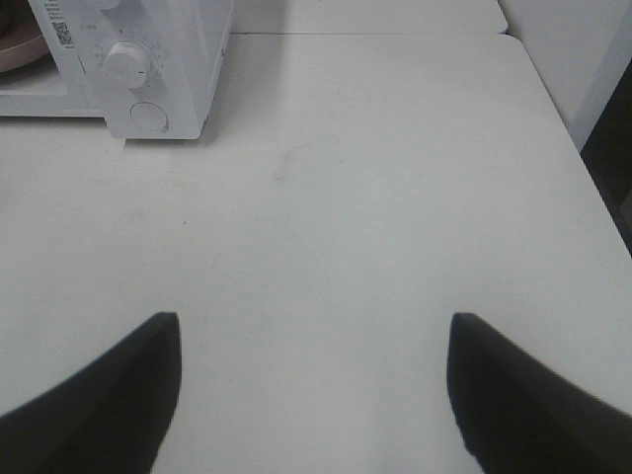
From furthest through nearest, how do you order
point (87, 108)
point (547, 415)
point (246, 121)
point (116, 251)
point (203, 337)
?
1. point (246, 121)
2. point (87, 108)
3. point (116, 251)
4. point (203, 337)
5. point (547, 415)

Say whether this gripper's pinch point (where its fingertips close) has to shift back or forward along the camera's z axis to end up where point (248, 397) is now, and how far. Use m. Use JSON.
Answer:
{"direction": "forward", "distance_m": 0.230}

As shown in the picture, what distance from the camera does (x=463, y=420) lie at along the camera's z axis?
0.112 metres

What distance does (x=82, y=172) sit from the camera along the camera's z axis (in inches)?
19.90

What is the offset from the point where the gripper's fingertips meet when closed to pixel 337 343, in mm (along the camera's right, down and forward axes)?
(16, 65, 257)

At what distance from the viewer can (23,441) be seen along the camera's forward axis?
6.5cm

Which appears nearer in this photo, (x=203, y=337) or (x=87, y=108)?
(x=203, y=337)

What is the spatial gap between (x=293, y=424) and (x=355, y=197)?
0.727 ft

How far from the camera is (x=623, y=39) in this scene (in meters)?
0.491

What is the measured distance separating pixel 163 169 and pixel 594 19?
1.558 feet

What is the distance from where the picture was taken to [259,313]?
1.296ft

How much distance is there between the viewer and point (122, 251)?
0.438 m

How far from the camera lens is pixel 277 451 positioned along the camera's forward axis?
12.83 inches

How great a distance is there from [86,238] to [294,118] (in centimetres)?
25.4

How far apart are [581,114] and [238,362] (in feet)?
1.518

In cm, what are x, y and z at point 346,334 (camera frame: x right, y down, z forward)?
(2.3, 9.0, 38.2)

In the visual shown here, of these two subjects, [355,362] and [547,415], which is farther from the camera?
[355,362]

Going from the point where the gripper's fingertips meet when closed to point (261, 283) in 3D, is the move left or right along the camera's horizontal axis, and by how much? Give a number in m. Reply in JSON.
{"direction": "left", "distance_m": 0.047}

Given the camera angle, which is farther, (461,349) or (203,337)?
(203,337)

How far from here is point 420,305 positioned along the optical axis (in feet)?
1.310

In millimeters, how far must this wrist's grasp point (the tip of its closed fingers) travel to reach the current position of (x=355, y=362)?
259

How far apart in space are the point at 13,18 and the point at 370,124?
17.75 inches

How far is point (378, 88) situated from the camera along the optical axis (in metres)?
0.606

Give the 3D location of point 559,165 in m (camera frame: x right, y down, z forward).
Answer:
(0.251, -0.054, 0.514)

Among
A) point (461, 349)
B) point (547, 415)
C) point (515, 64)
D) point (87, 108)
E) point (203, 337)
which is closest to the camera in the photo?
point (547, 415)

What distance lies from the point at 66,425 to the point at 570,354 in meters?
0.384

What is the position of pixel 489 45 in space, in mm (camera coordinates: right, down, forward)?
(233, -232, 672)
